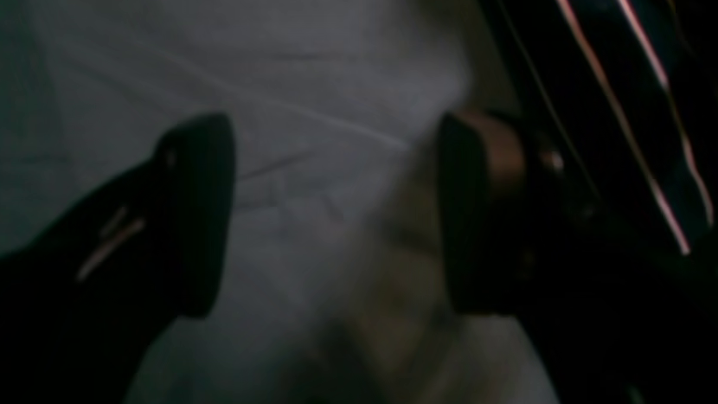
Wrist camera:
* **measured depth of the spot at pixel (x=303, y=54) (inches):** 8.3
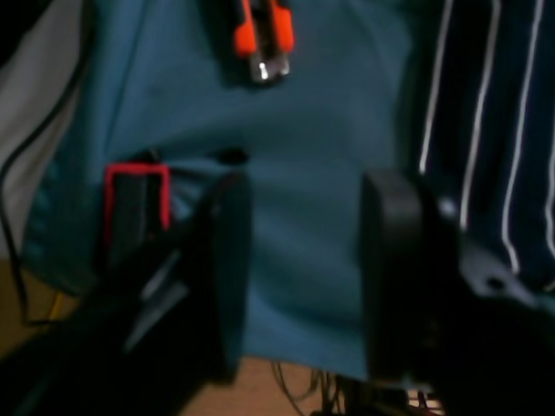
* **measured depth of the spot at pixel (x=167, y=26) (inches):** 10.5
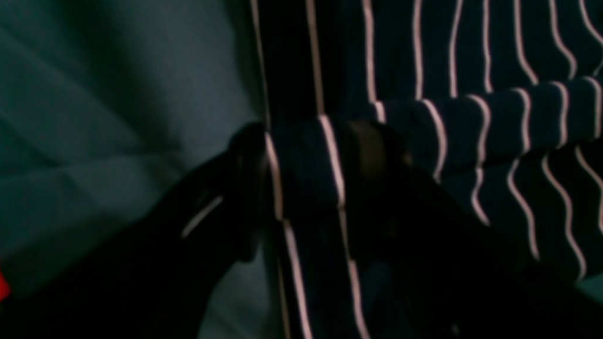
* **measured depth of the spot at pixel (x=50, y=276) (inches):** 5.3
